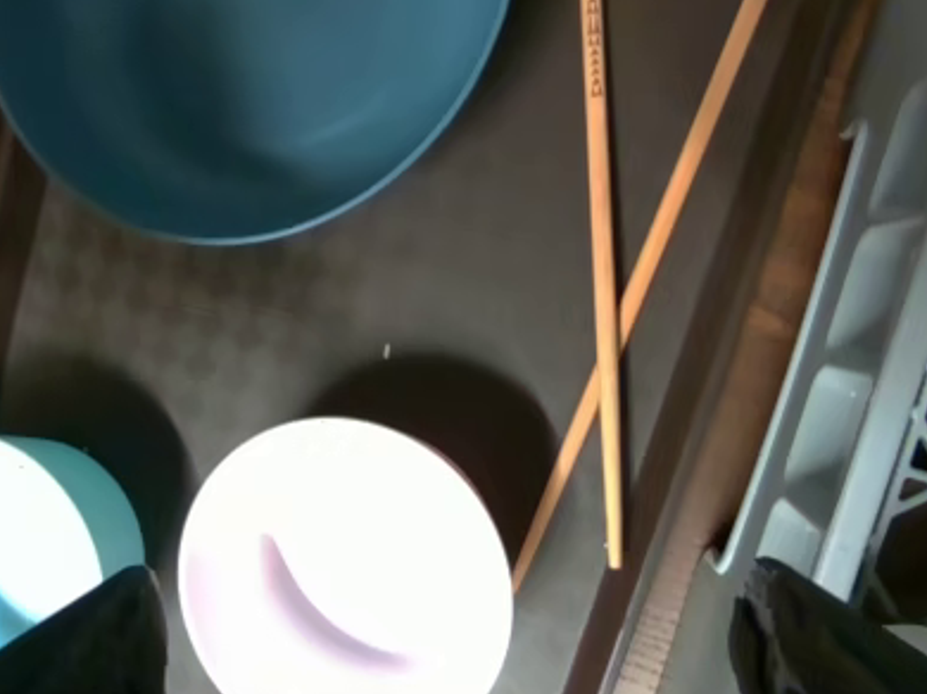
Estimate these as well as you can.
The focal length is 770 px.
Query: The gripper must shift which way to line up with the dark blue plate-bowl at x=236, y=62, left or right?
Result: Confirmed: left.
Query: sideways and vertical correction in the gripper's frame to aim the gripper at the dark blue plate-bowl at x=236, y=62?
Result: It's 8.2 cm to the left and 4.7 cm up.
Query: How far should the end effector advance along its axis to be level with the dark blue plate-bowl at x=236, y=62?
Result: About 25.5 cm.
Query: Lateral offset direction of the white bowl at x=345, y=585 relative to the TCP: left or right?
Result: Left for the white bowl at x=345, y=585.
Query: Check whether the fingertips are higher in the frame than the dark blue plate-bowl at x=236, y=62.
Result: No.
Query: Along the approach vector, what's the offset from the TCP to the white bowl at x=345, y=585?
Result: The white bowl at x=345, y=585: 15.8 cm.
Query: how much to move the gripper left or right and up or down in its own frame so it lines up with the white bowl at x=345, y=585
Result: The alignment correction needed for the white bowl at x=345, y=585 in the end effector's frame is 3.6 cm to the left and 13.4 cm down.
